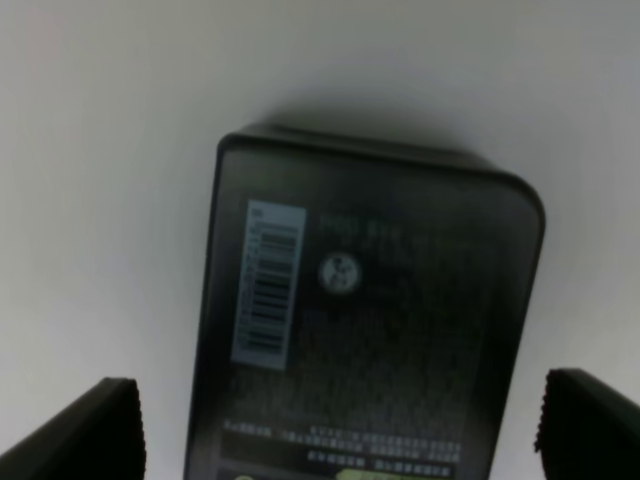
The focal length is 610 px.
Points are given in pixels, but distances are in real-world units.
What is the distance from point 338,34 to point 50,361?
0.354ft

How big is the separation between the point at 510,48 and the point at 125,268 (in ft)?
0.342

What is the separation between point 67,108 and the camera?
0.142 m

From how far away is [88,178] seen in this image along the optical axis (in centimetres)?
14.6

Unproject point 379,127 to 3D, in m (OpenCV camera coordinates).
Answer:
(0.014, -0.026, 0.143)

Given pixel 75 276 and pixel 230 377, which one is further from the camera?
pixel 75 276

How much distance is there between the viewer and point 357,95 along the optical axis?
141 millimetres

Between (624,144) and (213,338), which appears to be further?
(624,144)

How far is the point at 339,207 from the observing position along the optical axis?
112mm

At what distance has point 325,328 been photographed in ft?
0.386

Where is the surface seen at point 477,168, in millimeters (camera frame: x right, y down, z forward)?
(29, -13, 114)

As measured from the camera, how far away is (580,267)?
5.94 inches

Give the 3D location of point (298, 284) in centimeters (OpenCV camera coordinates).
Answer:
(-0.4, 0.8, 11.6)

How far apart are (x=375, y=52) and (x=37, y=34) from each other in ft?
0.245

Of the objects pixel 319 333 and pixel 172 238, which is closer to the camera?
pixel 319 333

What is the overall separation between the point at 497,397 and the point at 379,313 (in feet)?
0.097

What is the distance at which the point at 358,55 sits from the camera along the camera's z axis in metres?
0.139

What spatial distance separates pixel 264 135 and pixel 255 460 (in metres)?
0.065

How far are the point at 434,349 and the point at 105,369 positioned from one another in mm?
88

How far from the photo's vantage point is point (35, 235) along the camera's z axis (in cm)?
15.0

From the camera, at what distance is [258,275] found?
117mm
